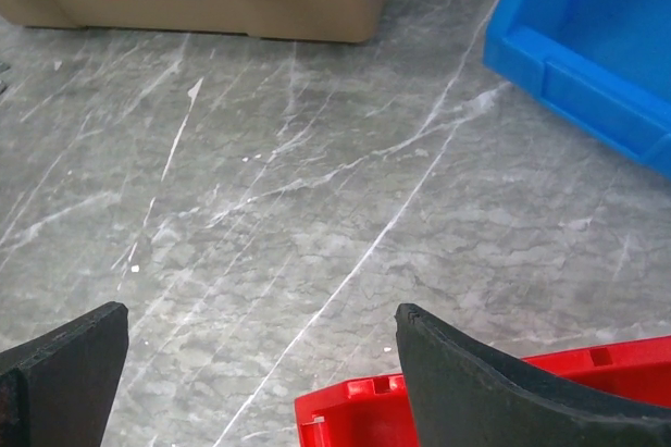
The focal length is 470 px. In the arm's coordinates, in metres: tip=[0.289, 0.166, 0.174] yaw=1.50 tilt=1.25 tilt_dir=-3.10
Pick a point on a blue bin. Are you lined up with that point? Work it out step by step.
Blue bin: at (619, 57)
Going straight down, the gripper lands at: (355, 370)
Gap right in the image ≈ 0.182 m
Gap up in the image ≈ 0.187 m
Image right, in the arm's axes = (cos(yaw), sin(yaw)) = (cos(1.50), sin(1.50)) = (0.071, 0.997)
Image up, in the arm's axes = (-sin(yaw), cos(yaw)) = (-0.997, 0.071)
Move = gap right × image right + gap up × image up = 0.182 × (0.071, 0.997) + 0.187 × (-0.997, 0.071) = (-0.174, 0.195) m
Target = tip + move = (0.289, 0.166) + (-0.174, 0.195) = (0.115, 0.361) m
Length of the move = √((-0.174)² + 0.195²) = 0.261 m
Lined up (within 0.02 m)? 0.261 ≥ 0.02, so no
